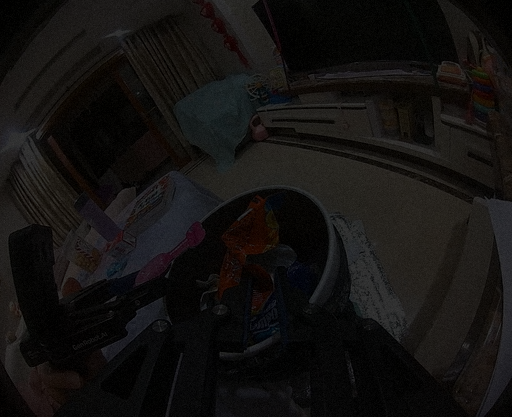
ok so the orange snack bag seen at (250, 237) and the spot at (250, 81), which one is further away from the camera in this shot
The spot at (250, 81) lies farther out.
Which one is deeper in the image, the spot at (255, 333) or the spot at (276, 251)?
The spot at (255, 333) is the farther one.
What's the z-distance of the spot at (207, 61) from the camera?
Depth: 201 cm.
